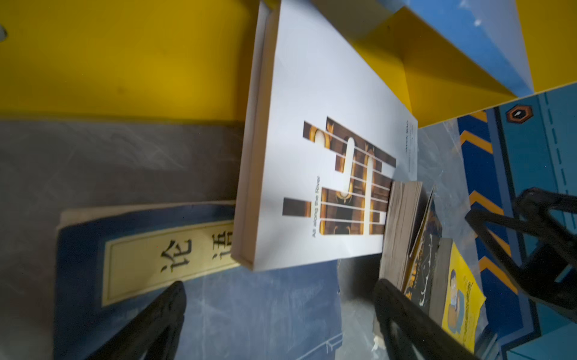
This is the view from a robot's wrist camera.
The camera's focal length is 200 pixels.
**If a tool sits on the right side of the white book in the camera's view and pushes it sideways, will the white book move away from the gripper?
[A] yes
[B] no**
B

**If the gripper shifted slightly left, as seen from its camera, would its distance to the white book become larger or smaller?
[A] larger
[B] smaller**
A

